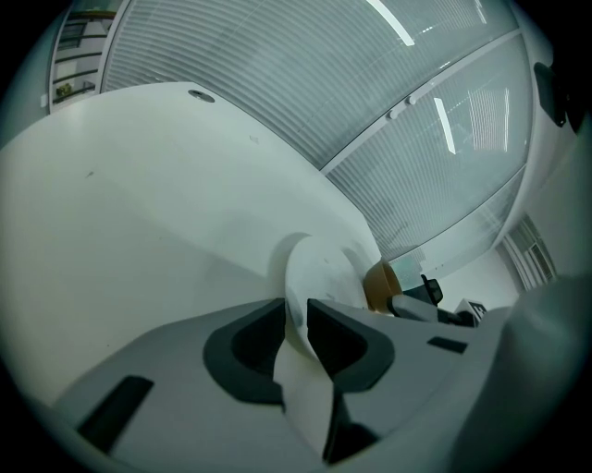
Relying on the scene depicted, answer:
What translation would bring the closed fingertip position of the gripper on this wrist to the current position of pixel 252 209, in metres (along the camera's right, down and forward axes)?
(-0.059, -0.083, 0.041)

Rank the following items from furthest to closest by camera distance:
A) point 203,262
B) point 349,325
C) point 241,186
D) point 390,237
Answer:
point 390,237 → point 241,186 → point 203,262 → point 349,325

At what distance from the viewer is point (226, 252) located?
10.6cm

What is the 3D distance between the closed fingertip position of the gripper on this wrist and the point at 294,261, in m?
0.046

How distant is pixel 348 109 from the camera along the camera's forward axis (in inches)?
14.71

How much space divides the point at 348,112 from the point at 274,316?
1.985 feet

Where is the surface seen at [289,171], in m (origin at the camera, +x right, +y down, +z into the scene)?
(-0.018, -0.139, 0.285)

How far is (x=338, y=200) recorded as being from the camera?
42.9 cm

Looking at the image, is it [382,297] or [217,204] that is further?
[382,297]

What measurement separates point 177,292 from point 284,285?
9.1 centimetres

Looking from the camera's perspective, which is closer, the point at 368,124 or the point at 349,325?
the point at 349,325

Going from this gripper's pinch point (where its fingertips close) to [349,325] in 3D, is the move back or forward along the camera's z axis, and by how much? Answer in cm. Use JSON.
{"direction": "back", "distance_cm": 4.9}

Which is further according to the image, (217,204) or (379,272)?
(379,272)

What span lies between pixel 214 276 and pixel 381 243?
1.092m

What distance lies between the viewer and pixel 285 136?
448mm

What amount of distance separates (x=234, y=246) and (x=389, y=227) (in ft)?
3.186

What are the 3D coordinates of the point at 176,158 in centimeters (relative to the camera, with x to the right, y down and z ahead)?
(-12.7, -8.1, 10.8)

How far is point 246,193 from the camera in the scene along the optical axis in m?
0.157

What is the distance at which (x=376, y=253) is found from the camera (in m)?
0.463

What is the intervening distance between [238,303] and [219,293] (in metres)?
0.015

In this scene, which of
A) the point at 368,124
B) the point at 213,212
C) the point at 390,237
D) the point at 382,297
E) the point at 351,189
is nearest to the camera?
the point at 213,212

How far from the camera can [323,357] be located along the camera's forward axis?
7.5cm

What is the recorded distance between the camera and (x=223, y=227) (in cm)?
11.5

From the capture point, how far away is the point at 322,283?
0.156 m

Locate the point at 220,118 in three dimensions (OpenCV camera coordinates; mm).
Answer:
(-156, -238, 213)

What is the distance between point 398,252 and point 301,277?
4.125 feet

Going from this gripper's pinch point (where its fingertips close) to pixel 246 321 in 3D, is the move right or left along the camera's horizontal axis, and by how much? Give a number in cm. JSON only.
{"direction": "left", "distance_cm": 3.5}
